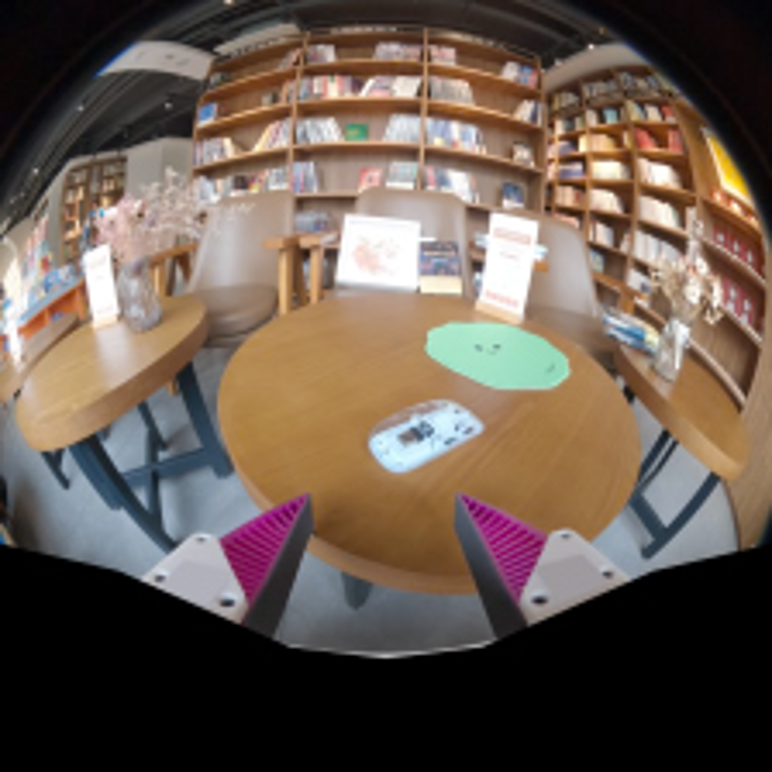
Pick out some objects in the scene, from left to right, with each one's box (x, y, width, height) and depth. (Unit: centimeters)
brown leather chair: [186, 190, 110, 158]; 108.7 cm
brown leather chair: [300, 186, 172, 117]; 107.0 cm
white sign: [334, 214, 86, 76]; 104.5 cm
book: [345, 124, 24, 17]; 156.2 cm
book: [358, 165, 25, 28]; 183.1 cm
book: [417, 241, 45, 55]; 104.0 cm
green placemat: [424, 324, 145, 65]; 43.9 cm
white sign: [479, 214, 59, 107]; 51.5 cm
book: [500, 183, 24, 27]; 172.3 cm
book: [514, 141, 20, 24]; 148.1 cm

